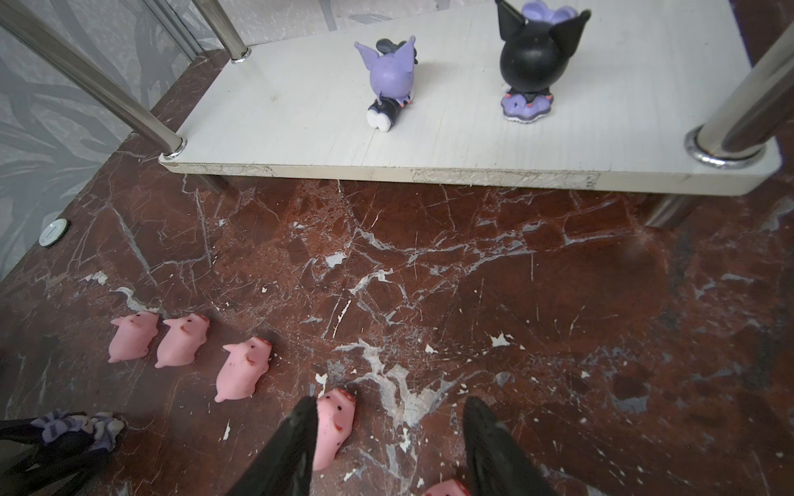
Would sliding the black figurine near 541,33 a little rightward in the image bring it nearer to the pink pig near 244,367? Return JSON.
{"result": "no"}

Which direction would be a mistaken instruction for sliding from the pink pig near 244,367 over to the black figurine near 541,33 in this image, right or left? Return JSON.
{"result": "left"}

